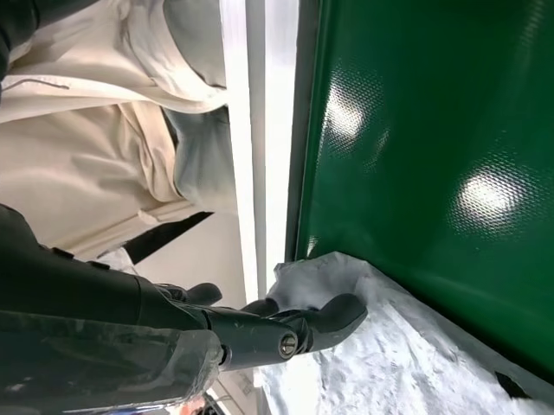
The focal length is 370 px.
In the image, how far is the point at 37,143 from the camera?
0.673 meters

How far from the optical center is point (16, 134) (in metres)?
0.656

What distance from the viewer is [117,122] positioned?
73.6cm

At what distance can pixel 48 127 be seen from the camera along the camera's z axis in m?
0.676

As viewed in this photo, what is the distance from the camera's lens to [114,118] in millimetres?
730

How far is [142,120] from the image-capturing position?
74.7cm

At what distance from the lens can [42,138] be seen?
2.219 ft

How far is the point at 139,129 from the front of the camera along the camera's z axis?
76.0cm
